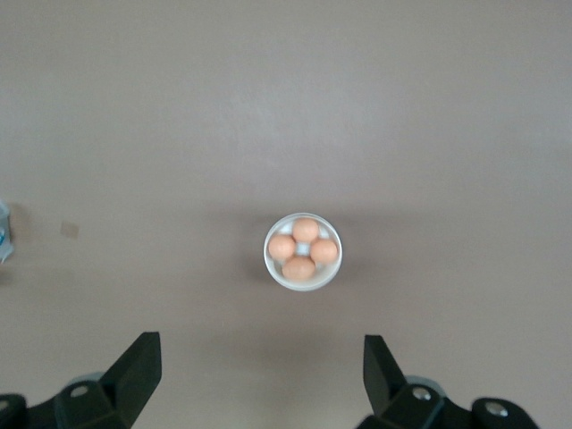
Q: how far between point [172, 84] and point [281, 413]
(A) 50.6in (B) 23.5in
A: B
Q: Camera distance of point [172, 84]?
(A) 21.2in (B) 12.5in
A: A
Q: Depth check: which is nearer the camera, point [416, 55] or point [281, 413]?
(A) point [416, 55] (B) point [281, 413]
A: A
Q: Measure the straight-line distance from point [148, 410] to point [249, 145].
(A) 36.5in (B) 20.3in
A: B
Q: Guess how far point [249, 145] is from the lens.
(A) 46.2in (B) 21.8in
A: B
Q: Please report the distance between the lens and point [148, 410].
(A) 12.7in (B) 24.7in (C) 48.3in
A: B
